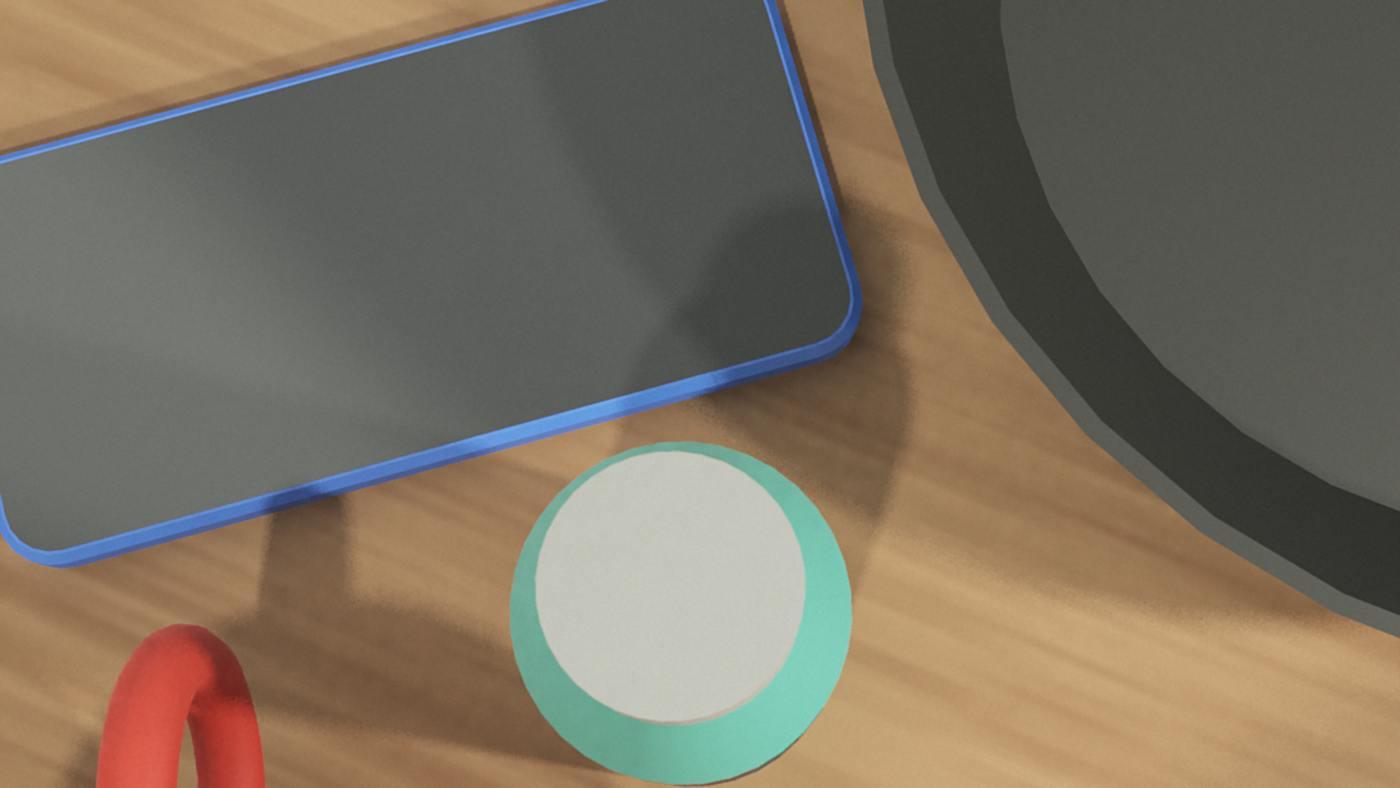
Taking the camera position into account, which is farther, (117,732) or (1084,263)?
(1084,263)

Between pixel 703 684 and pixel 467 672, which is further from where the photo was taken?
pixel 467 672

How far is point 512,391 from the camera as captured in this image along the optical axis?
1.077 feet

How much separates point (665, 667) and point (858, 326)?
0.12m

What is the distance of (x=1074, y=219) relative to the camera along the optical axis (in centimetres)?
33.6

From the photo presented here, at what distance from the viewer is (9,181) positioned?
33.7 centimetres

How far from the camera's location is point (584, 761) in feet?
1.07

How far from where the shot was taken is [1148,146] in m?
0.34

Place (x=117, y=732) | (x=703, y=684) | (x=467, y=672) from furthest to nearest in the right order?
(x=467, y=672) > (x=117, y=732) > (x=703, y=684)

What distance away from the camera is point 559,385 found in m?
0.33

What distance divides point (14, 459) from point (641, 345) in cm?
10.3

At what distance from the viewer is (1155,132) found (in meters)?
0.34

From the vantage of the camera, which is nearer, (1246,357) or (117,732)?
(117,732)

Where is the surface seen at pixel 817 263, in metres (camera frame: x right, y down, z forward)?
(0.019, -0.021, 0.331)

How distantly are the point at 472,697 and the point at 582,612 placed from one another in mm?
107

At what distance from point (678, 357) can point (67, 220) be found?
104mm

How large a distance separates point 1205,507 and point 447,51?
14.5cm

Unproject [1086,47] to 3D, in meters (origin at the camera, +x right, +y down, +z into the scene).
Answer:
(0.065, -0.058, 0.341)

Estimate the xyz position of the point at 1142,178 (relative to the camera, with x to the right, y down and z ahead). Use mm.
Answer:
(73, -36, 337)

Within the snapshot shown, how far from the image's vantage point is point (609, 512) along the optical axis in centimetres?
22.8

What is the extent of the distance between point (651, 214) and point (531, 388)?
35 mm

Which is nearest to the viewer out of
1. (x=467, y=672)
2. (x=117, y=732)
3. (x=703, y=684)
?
(x=703, y=684)

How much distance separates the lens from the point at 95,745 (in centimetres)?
32.7
